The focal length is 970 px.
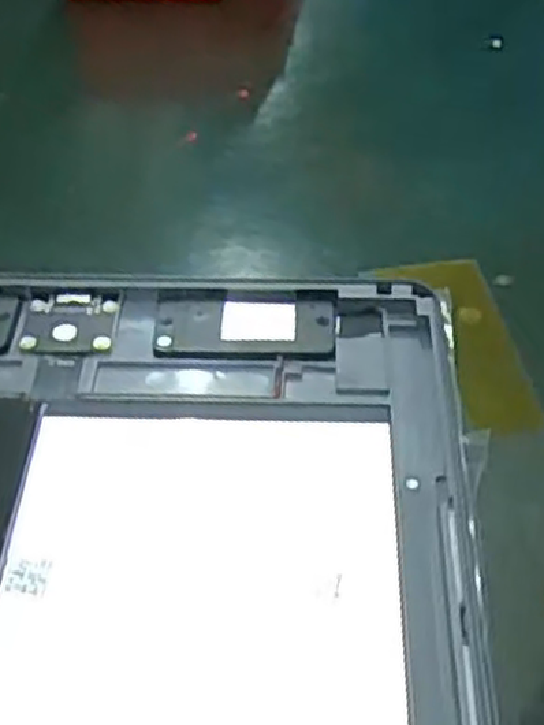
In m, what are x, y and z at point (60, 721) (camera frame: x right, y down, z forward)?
(-0.033, 0.057, 0.151)

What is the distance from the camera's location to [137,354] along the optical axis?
21.6cm

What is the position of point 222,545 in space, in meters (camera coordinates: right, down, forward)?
(-0.009, 0.034, 0.179)

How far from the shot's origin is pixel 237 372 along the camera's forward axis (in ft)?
0.689

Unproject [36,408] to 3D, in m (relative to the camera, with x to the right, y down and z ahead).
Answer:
(-0.049, 0.010, 0.202)

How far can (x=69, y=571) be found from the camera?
17.3 centimetres

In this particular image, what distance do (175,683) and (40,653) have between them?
0.024 metres

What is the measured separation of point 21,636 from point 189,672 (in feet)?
0.097

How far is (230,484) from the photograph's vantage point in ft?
0.620

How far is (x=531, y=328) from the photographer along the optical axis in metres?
0.377

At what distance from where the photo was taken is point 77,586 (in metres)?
0.171

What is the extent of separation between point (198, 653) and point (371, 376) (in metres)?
0.074

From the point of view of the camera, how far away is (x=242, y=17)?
1.936ft

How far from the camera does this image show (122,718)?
0.152 m

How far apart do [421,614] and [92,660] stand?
56mm

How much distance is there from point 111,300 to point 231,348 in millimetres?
33

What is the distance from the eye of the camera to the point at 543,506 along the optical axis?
309mm
